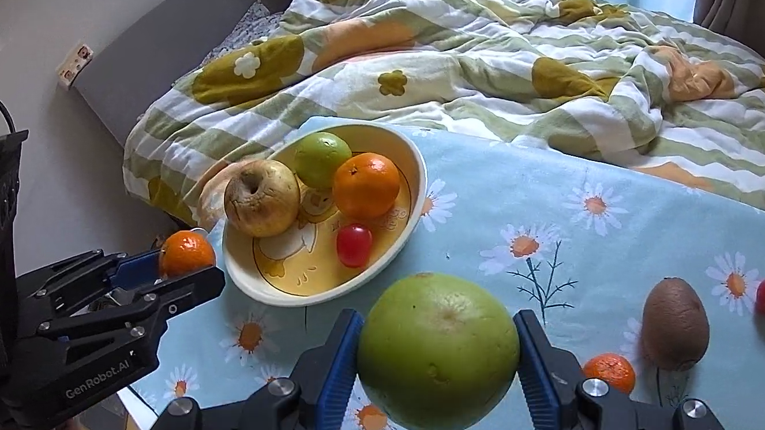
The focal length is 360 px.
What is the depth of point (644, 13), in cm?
81.2
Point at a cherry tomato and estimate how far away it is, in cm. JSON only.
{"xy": [355, 240], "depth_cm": 26.8}
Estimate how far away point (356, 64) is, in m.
0.752
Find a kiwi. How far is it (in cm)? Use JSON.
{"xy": [675, 326], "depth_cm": 18.1}
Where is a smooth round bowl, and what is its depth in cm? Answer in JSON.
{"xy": [364, 136], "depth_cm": 34.3}
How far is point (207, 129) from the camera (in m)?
0.754
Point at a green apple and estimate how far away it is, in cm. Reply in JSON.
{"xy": [438, 352], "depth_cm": 8.9}
